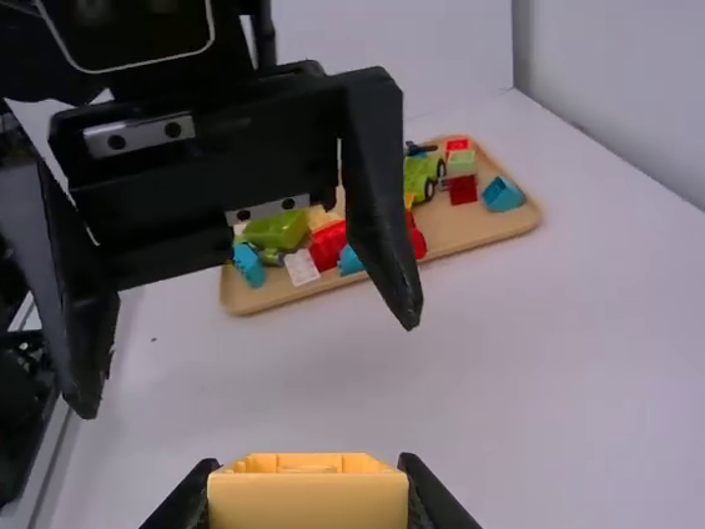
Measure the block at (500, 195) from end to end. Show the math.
Actual size ≈ 3.9 cm
Edge pixels: (489, 184), (513, 208)
Size in the image = √((513 − 489)² + (208 − 184)²) = 34 px
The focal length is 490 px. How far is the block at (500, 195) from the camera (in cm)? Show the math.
Depth = focal length × actual size / size in the image = 490 × 3.9 / 34 = 56.2 cm
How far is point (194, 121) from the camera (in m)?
0.165
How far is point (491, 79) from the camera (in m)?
0.802
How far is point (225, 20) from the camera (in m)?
0.147
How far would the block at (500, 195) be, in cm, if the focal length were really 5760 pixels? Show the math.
Depth = focal length × actual size / size in the image = 5760 × 3.9 / 34 = 660.7 cm
